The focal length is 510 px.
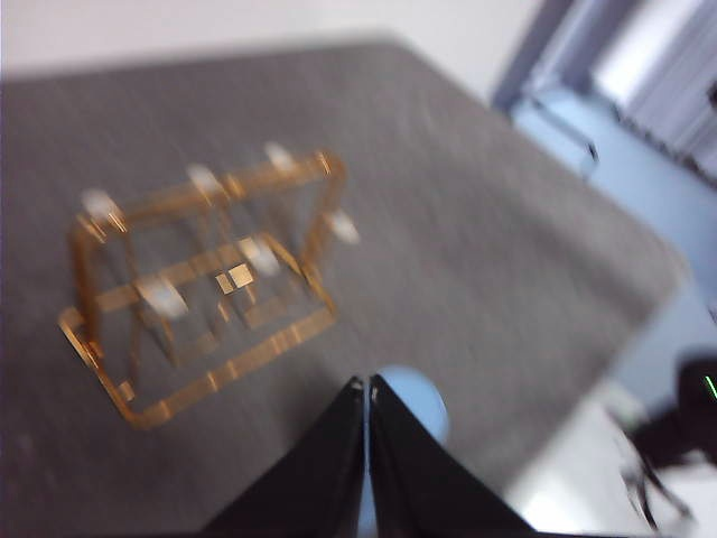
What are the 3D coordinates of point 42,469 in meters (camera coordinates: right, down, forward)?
(-0.244, 0.150, 0.382)

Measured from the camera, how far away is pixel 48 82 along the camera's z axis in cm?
66.8

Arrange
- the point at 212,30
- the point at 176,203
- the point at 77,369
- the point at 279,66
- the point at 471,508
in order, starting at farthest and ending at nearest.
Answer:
the point at 279,66
the point at 212,30
the point at 77,369
the point at 176,203
the point at 471,508

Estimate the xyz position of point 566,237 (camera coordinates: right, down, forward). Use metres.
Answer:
(0.318, -0.052, 0.813)

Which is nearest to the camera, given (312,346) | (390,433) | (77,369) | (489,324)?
(390,433)

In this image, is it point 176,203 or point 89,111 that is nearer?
point 176,203

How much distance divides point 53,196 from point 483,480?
0.532 metres

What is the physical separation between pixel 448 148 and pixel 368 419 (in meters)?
0.818

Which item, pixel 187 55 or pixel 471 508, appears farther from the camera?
pixel 187 55

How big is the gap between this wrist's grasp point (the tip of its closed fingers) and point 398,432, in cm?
3.1

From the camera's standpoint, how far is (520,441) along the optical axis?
0.532m

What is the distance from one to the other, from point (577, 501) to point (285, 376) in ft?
1.033

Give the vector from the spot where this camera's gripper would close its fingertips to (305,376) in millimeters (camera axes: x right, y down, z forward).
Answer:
(-62, 76, 380)

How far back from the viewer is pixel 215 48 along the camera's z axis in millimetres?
847

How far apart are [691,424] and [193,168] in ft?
2.033

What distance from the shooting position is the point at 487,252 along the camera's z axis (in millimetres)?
724

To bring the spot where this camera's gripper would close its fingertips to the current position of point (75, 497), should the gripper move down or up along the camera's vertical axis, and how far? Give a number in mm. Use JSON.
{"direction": "down", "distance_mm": 139}

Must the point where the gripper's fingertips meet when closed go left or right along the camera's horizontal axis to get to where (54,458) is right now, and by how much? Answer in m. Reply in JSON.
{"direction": "left", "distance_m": 0.239}

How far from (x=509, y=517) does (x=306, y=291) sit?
0.512 m

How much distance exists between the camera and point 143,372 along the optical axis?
45.5 cm

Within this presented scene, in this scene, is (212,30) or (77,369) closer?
(77,369)

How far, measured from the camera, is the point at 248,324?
52.1cm

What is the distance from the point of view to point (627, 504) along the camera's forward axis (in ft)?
1.711

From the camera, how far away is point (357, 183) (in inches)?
29.04

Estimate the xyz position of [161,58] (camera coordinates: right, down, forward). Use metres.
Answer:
(-0.316, -0.325, 0.787)

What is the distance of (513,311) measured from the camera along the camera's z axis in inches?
26.07

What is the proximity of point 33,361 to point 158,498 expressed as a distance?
160 millimetres
